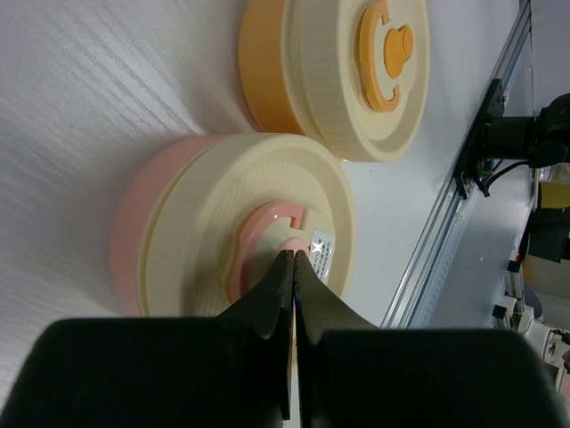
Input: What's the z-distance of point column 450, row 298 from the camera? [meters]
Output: ~0.562 meters
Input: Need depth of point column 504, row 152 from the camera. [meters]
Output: ~0.493 meters
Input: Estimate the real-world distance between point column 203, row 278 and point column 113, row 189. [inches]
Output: ~2.7 inches
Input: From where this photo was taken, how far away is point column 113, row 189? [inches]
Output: ~6.2 inches
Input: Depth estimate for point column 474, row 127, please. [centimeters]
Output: ~50.7 centimeters
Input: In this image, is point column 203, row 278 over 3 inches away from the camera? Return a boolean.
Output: true
